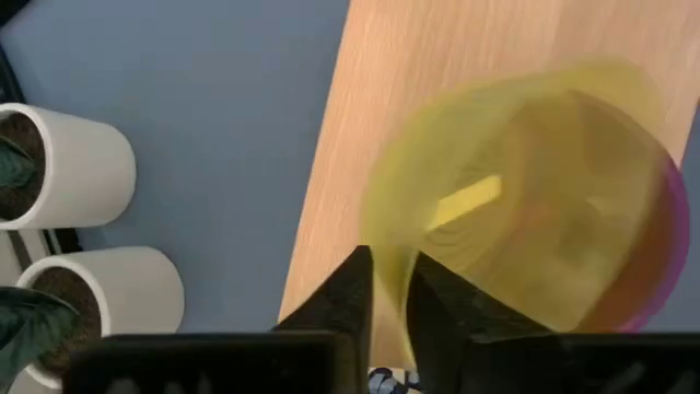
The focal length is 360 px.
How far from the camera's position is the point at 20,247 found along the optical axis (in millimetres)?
333

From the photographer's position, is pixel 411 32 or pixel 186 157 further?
pixel 186 157

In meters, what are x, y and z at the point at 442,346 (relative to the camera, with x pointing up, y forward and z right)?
(-0.029, 0.070, 0.018)

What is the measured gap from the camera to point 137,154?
1.150 feet

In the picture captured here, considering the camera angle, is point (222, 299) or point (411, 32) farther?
point (222, 299)

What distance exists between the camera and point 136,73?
14.32 inches

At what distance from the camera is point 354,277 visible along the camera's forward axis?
0.268 feet

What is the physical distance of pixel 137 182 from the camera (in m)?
0.347

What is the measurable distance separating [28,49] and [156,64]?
0.182m

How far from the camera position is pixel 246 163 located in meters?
0.319

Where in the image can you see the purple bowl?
[662, 252]

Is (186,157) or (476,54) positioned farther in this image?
(186,157)

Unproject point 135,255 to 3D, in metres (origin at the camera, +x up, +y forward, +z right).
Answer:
(-0.046, 0.299, -0.185)

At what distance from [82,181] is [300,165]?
0.175 meters

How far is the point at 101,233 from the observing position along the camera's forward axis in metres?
0.355

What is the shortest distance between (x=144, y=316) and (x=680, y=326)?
0.378 metres

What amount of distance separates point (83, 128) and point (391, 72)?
260 millimetres

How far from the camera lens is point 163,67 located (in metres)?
0.355
